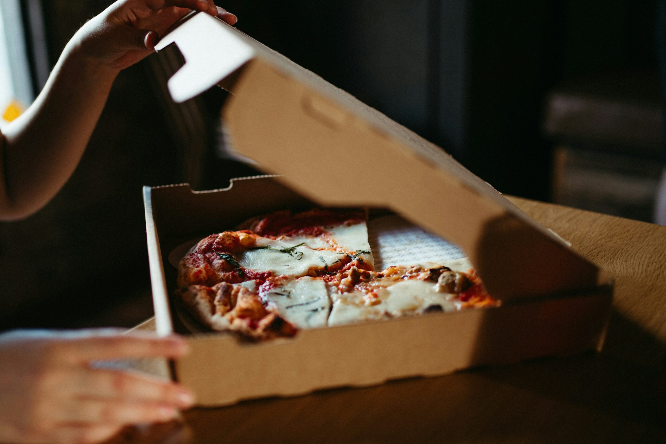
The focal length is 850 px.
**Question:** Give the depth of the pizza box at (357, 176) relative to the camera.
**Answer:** 577 mm

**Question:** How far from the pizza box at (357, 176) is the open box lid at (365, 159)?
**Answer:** 13 mm

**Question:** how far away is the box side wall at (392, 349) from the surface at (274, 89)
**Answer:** 200 mm

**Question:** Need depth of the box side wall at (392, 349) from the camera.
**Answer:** 605 mm

